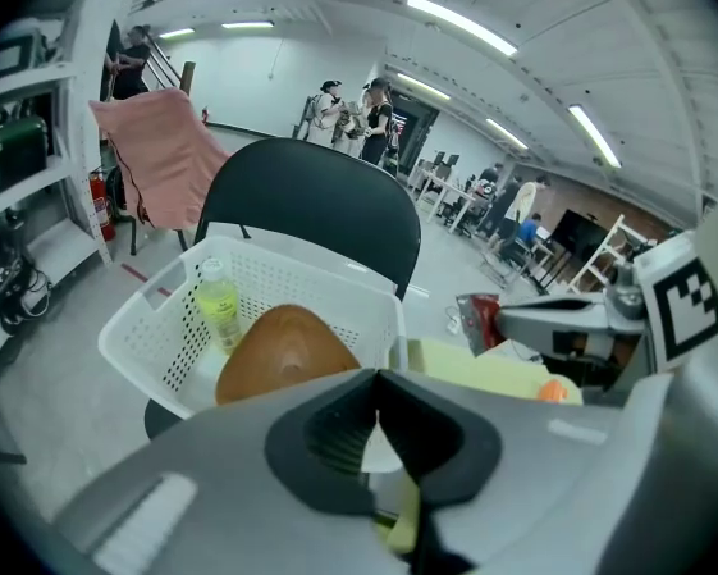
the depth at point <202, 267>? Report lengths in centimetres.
Roughly 22.3 cm from the viewpoint.
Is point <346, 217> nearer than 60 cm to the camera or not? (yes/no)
Yes.
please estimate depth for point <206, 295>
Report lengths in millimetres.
240 mm or so.
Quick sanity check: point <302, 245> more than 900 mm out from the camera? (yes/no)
Yes.
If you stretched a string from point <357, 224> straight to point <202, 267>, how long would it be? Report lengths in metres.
Around 0.259 m.
